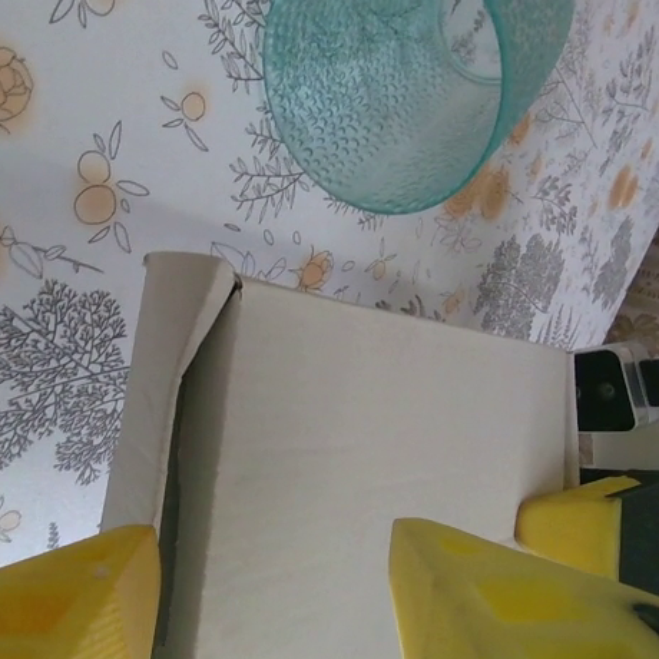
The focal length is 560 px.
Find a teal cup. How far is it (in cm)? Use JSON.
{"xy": [411, 86], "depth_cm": 22.0}
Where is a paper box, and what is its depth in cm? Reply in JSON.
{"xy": [376, 459], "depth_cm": 14.6}
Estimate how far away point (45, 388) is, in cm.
16.7
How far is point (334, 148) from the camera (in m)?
0.195
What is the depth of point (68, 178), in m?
0.148
